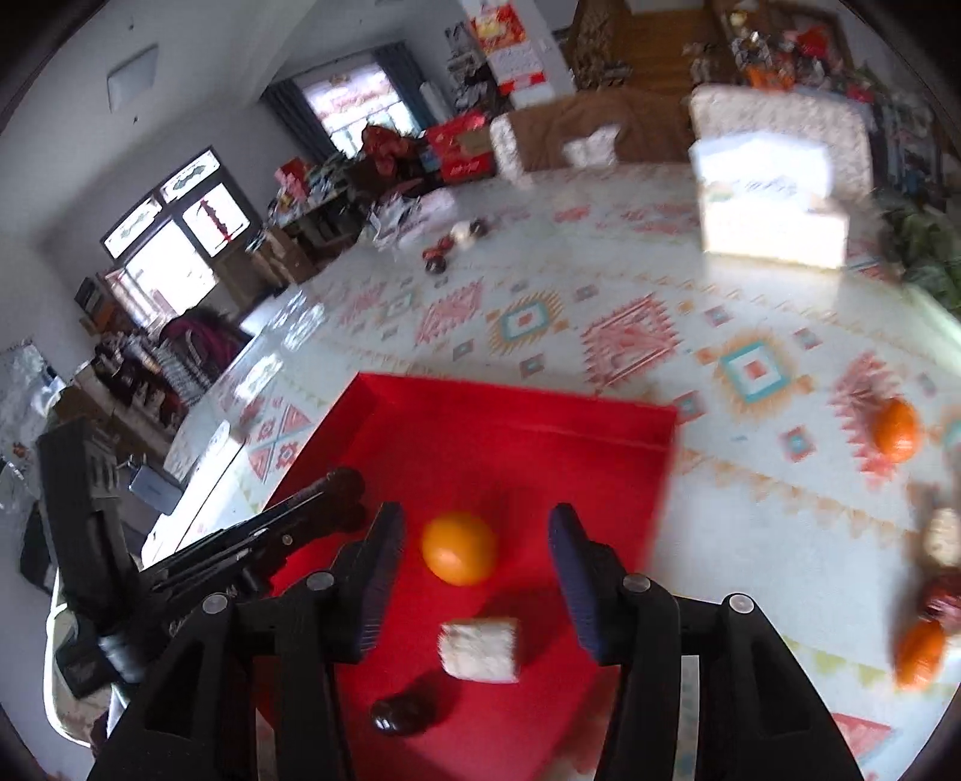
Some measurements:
the orange_width: 4 cm
the small dark round fruit depth (from camera): 12 cm
the orange distance to camera: 16 cm
